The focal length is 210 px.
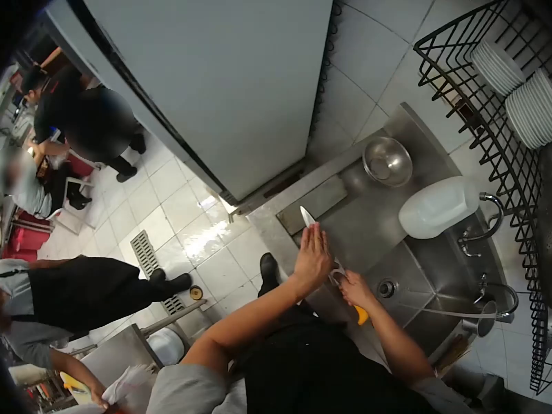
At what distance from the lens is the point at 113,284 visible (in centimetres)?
90.8

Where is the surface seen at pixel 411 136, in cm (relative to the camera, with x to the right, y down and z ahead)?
(43.2, -23.6, 55.8)

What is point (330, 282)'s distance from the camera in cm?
54.0

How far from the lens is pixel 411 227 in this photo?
0.529 m

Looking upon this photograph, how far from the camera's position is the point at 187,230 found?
146.4 centimetres

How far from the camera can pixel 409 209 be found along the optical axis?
53.6 cm

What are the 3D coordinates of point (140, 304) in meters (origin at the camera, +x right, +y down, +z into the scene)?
(-0.955, 0.648, 1.125)

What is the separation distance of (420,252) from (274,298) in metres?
0.798

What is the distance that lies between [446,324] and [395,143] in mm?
971

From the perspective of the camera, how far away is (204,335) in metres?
0.315

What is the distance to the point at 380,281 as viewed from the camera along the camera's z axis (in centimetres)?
84.1

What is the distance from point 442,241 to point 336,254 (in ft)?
1.491

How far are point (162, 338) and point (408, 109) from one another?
1.254m

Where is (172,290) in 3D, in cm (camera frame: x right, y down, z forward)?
(-74.6, 57.9, 129.7)

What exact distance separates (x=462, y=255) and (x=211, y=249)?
1.424 m

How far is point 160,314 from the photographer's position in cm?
126.0

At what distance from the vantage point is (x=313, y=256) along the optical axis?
49.1cm

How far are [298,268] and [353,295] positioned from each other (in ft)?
0.550
